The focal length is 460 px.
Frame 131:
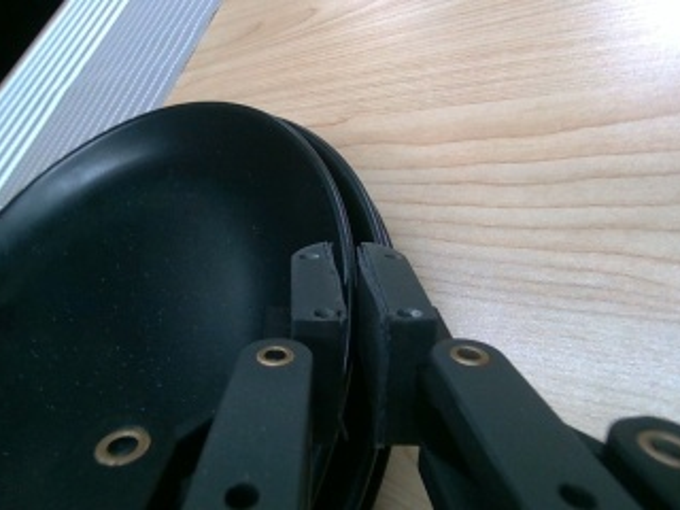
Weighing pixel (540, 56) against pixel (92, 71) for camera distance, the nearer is pixel (540, 56).
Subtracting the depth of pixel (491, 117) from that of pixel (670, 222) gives -4.4 cm.
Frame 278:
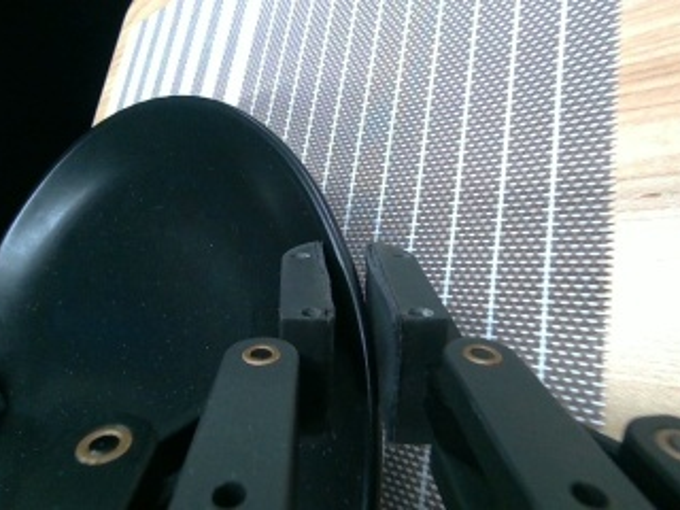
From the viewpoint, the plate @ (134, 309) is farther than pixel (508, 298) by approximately 6.3 cm.
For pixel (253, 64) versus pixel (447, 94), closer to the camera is pixel (447, 94).
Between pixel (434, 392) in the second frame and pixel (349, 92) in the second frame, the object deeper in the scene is pixel (349, 92) in the second frame.
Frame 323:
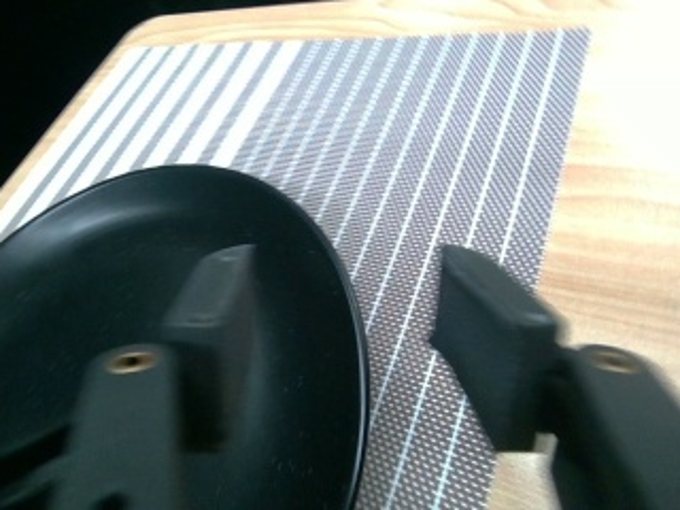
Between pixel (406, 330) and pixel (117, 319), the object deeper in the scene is pixel (117, 319).
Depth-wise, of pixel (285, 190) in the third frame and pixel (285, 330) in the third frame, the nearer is pixel (285, 330) in the third frame.
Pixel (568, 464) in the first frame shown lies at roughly 5.2 cm from the camera.
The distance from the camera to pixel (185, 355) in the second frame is 16.4 cm.
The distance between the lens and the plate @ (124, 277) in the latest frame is 20.6 cm.
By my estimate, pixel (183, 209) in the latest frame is 20.7 cm from the camera.
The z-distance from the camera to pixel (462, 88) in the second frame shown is 14.4 cm.
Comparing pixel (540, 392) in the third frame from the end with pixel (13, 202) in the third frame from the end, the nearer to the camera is pixel (540, 392) in the third frame from the end.
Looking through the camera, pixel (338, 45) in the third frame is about 26.4 cm away.
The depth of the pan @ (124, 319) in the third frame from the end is 18.4 cm.
